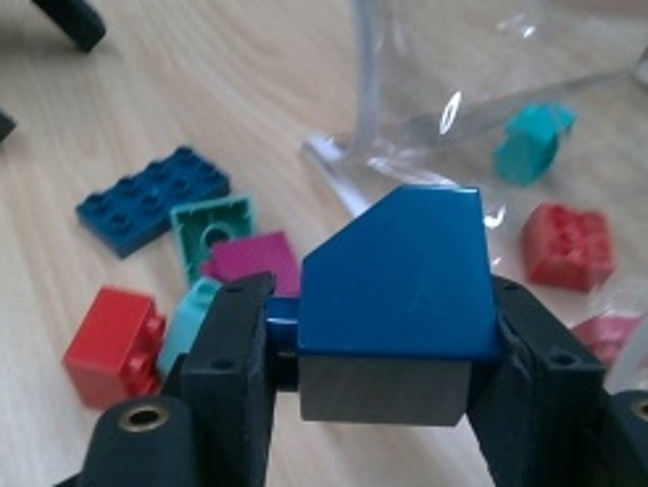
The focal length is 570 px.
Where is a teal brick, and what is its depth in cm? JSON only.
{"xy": [533, 140], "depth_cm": 28.1}
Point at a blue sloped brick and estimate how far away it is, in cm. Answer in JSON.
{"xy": [399, 277], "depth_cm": 9.1}
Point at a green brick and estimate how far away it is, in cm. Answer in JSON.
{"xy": [212, 230], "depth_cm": 23.5}
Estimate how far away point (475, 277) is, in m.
0.091
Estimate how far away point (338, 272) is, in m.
0.093
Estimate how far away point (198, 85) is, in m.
0.330
